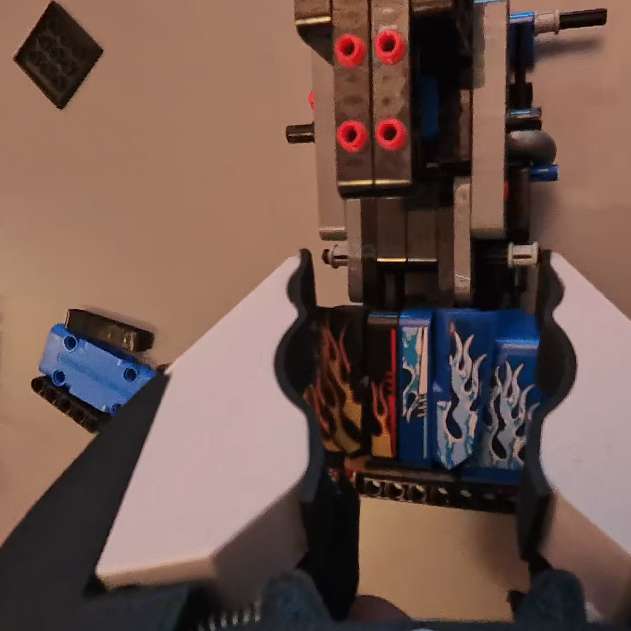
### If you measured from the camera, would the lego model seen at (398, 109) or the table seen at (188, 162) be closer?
The lego model.

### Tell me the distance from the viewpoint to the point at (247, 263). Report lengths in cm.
21 cm.

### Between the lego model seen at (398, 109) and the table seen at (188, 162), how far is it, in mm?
142 mm.

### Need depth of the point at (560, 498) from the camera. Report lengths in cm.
6 cm.

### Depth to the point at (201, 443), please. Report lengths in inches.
3 in.

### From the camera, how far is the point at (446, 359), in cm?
11 cm.

